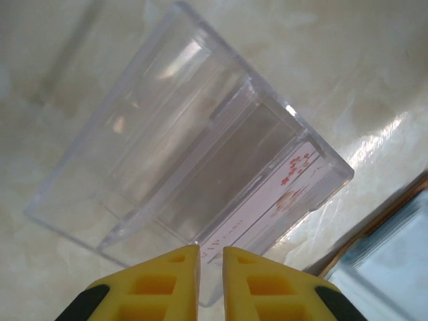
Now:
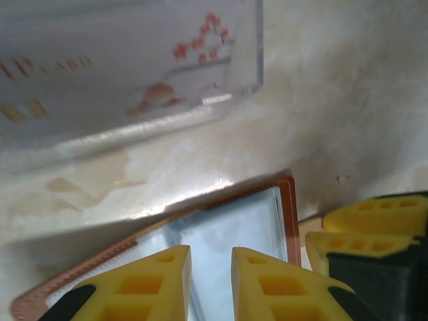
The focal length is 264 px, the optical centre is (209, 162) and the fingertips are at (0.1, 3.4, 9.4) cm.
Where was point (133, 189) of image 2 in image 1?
[301, 246]
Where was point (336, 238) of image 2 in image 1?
out of view
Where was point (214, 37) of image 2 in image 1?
[301, 161]
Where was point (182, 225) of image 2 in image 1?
[351, 257]
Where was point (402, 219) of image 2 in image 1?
out of view
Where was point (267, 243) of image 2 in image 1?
out of view
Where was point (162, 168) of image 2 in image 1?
[313, 226]
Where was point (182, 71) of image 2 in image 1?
[292, 184]
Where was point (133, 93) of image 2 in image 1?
[270, 209]
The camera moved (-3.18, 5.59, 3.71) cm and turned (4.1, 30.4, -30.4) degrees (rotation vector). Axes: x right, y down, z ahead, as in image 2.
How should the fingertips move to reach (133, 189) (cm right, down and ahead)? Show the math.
Match in image 1: (301, 246)
Lens distortion: small
Corrected for the turn = (301, 246) rotated by (-4.1, -30.4, 30.4) degrees = (101, 266)
Disparity in y = 266 - 189 = 77 px
Pixels from centre = 266 - 162 = 104 px
Depth = (focal length · move down - pixels from centre · move ahead) / disparity = (264 · 5.59 - 104 · 3.71) / 77 = (1475.76 - 385.84) / 77 = 1089.92 / 77 = 14.2 cm
Right of the camera = (x - centre x) · depth / focal length = (133 - 209) · 14.2 / 264 = -4.1 cm
Down from the camera = (y - centre y) · depth / focal length = (189 - 162) · 14.2 / 264 = 1.5 cm
From the fingertips = (right, down, depth) - fingertips = (-4.1, 1.5, 14.2) - (0.1, 3.4, 9.4) = (-4.2, -1.9, 4.8) cm
If I closed now, would that point be between the fingertips? no
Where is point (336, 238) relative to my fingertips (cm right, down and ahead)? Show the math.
Match in image 1: out of view, so can't triangulate
Depth ≈ 14.7 cm
Right of the camera = (x - centre x) · depth / focal length = (336 - 209) · 14.7 / 264 = 7.1 cm
Down from the camera = (y - centre y) · depth / focal length = (238 - 162) · 14.7 / 264 = 4.2 cm
From the fingertips = (right, down, depth) - fingertips = (7.1, 4.2, 14.7) - (0.1, 3.4, 9.4) = (7.0, 0.8, 5.3) cm
If I closed now, would that point be between the fingertips? no
